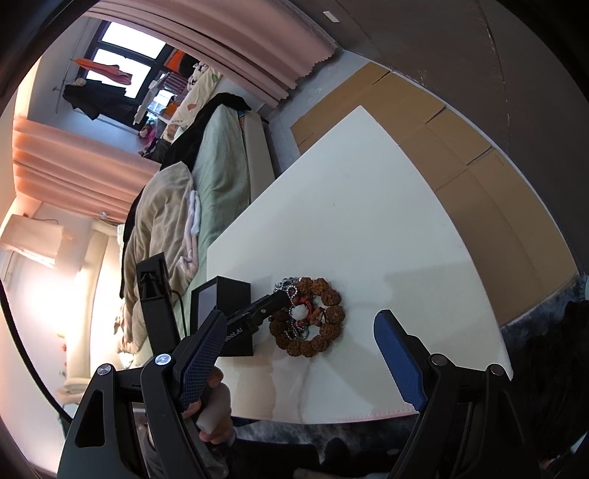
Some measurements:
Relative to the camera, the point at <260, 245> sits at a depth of 36 centimetres.
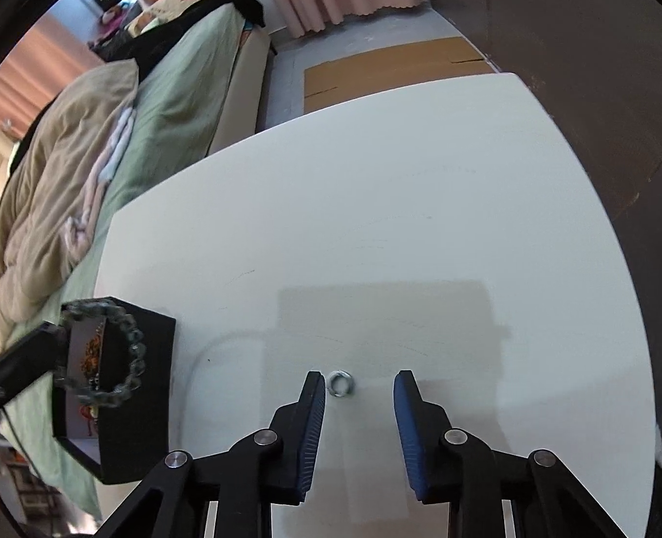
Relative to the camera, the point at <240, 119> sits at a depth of 74 centimetres.
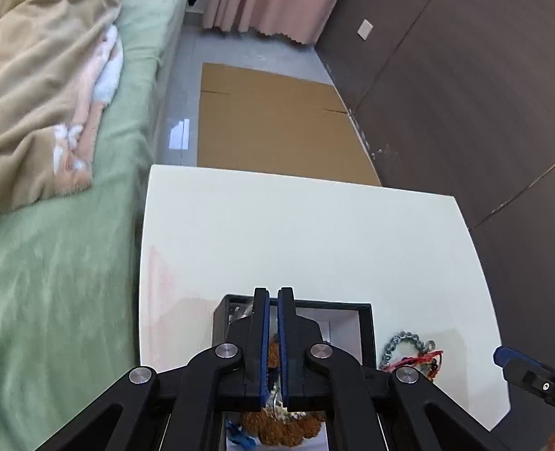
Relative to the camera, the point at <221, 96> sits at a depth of 100 centimetres.
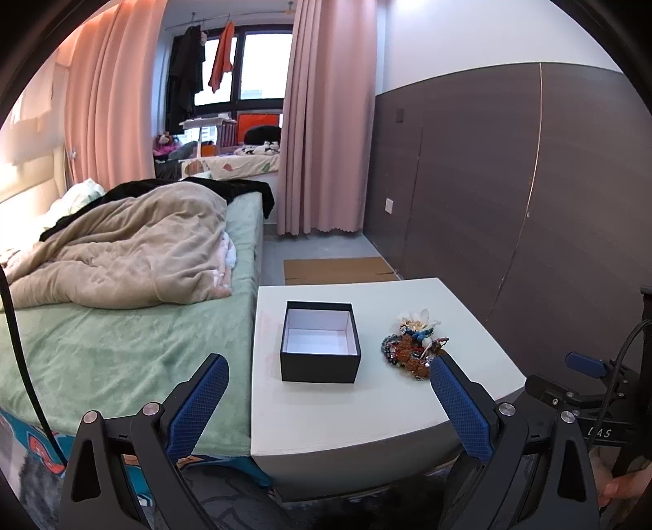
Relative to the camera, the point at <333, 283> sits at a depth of 142 centimetres.
